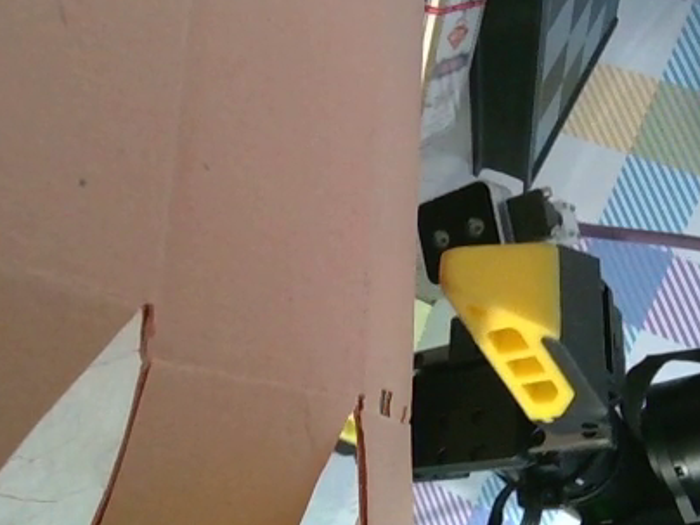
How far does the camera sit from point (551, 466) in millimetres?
270

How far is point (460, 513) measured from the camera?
2.580ft

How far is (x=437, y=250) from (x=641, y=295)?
1.722ft

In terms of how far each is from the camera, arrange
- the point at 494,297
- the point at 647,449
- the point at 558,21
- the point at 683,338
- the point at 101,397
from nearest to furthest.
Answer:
the point at 494,297, the point at 101,397, the point at 647,449, the point at 558,21, the point at 683,338

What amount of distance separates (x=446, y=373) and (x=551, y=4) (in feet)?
0.716

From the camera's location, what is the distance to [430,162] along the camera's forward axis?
0.426 m

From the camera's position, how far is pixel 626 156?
77.0 centimetres

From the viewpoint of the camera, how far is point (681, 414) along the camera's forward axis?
288 mm

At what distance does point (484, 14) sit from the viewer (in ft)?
1.261

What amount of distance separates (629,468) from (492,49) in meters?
0.243

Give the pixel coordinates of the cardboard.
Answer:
(77, 158)

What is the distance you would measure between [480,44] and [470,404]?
0.230 m

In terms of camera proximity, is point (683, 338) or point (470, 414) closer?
point (470, 414)

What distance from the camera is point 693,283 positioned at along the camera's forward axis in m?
0.728

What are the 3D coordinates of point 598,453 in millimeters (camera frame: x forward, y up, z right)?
(277, -80, 104)

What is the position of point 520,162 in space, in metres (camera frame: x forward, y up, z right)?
(0.481, 0.070, 0.120)

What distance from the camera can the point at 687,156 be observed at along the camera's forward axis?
2.447 ft
